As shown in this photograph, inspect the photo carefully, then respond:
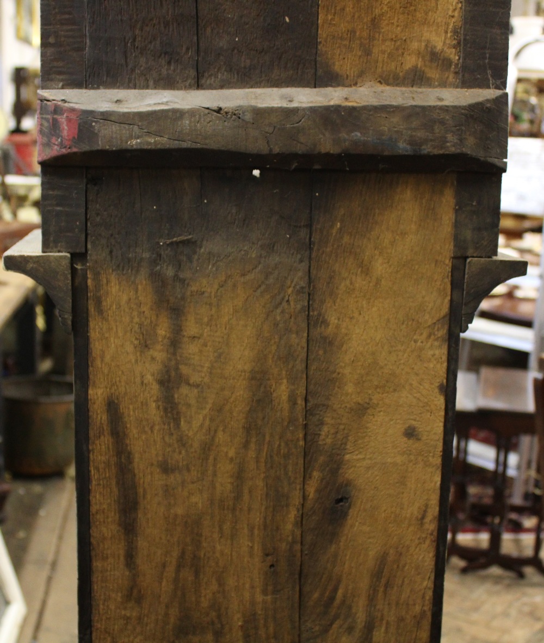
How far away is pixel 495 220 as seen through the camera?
3.64ft

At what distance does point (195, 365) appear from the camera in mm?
1121

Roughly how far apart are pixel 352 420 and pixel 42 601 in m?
2.48

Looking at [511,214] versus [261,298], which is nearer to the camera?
[261,298]

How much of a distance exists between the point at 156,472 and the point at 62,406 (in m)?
3.17

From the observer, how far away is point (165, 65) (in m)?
1.07

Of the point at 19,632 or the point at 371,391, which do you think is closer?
the point at 371,391

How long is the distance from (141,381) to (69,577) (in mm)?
2550

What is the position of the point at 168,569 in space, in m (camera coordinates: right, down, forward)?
(-0.15, 0.37, 1.15)

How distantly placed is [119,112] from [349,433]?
55 centimetres

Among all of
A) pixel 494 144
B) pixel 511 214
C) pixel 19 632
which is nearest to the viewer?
pixel 494 144

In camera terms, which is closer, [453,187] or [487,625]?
[453,187]

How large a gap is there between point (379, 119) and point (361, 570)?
0.65 meters

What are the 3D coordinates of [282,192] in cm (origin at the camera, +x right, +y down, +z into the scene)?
(1, -18, 109)

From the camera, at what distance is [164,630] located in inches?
45.7

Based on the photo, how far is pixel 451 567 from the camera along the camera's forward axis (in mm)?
3576

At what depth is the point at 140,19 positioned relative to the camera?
3.47ft

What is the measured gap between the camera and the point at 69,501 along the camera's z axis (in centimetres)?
409

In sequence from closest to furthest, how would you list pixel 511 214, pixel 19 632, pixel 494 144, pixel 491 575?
pixel 494 144, pixel 19 632, pixel 491 575, pixel 511 214

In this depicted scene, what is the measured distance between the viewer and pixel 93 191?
42.7 inches

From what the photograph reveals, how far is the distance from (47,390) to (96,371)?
355cm

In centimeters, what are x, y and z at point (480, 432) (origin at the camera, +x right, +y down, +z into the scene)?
(127, 68, 475)

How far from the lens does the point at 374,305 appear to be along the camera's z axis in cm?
112
